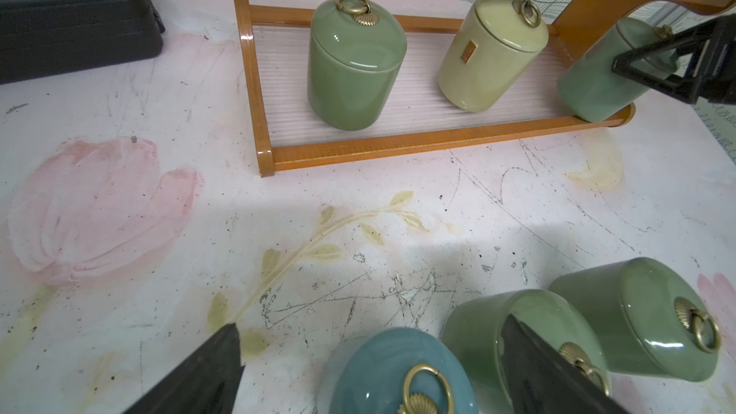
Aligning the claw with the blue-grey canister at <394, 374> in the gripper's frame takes 0.009 m right and 0.040 m down.
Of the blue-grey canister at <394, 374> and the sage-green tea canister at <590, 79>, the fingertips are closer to the blue-grey canister.
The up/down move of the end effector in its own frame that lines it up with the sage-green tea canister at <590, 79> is 0.047 m up.
